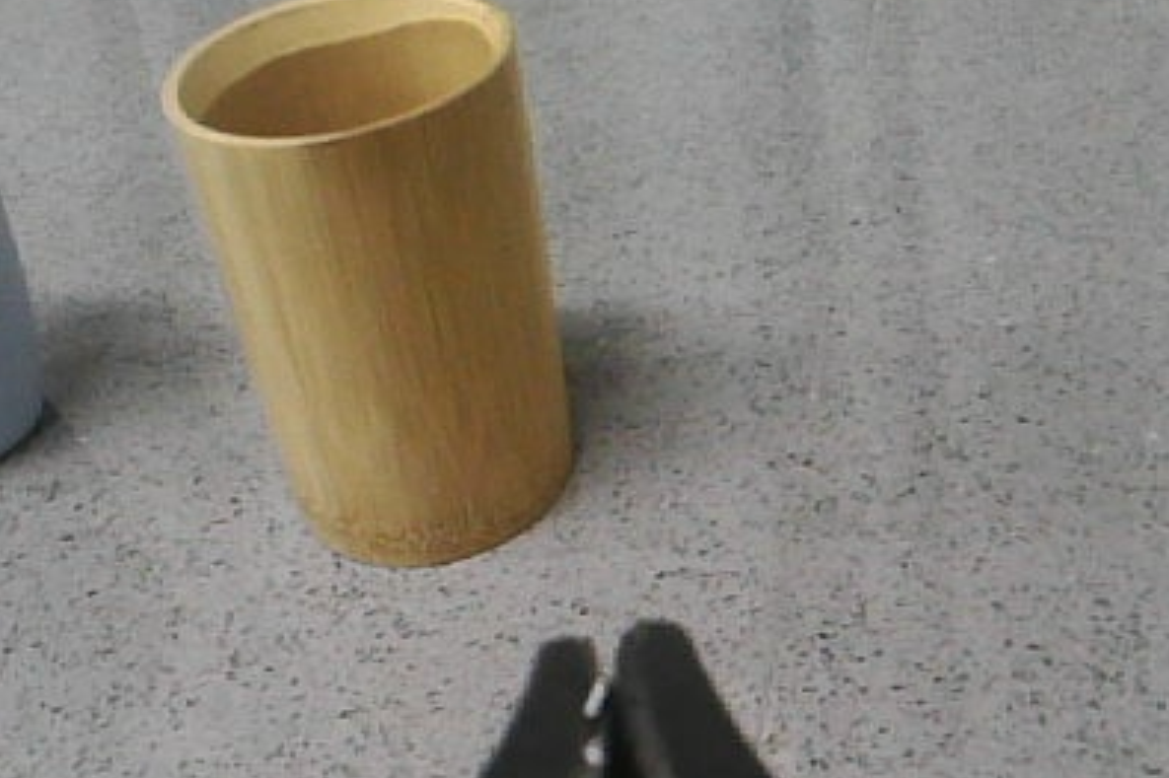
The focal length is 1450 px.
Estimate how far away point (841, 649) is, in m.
0.35
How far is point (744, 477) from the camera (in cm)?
39.9
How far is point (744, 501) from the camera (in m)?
0.39
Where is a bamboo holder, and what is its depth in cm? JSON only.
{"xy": [392, 184], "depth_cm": 31.5}
